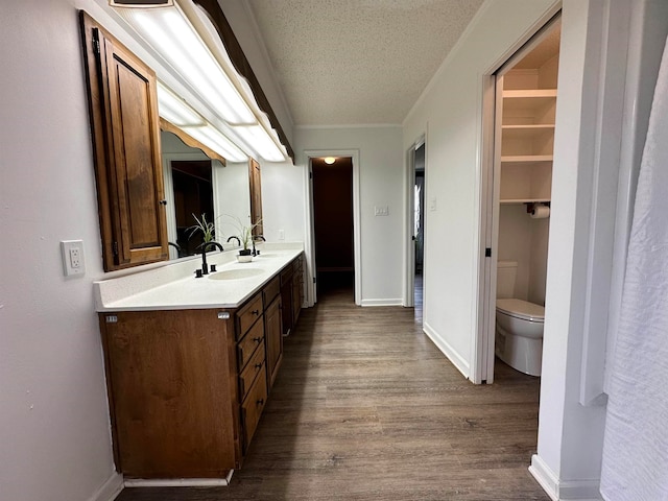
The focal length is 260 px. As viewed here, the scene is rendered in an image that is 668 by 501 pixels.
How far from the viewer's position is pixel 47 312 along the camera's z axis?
91 centimetres

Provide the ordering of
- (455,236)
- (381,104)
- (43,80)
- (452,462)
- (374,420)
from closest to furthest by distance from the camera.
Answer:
(43,80), (452,462), (374,420), (455,236), (381,104)

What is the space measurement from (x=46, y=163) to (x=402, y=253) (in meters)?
3.32

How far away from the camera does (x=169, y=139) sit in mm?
1669

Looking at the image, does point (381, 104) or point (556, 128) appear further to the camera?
point (381, 104)

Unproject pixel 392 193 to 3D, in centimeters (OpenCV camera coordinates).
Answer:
(79, -76, 353)

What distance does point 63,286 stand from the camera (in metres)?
0.97

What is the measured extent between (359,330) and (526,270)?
1712mm

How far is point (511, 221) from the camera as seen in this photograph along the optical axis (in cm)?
237

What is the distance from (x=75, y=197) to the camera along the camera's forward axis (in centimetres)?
102

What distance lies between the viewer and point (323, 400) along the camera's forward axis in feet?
5.82

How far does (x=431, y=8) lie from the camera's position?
1593mm

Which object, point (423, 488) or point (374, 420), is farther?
point (374, 420)

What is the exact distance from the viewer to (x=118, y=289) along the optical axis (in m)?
1.19

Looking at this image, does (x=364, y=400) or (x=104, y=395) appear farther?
(x=364, y=400)

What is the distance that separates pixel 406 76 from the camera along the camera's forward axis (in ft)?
7.75

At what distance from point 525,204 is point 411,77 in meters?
1.51

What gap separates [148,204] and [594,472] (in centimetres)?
235

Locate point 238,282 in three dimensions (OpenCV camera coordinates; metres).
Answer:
(-0.57, 0.19, 1.58)

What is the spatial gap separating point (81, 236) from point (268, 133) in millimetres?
1620

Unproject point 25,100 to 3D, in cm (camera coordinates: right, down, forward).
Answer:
(-98, -48, 84)

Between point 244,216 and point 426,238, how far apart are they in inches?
77.3

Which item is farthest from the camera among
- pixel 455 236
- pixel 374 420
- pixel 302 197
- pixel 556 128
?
pixel 302 197
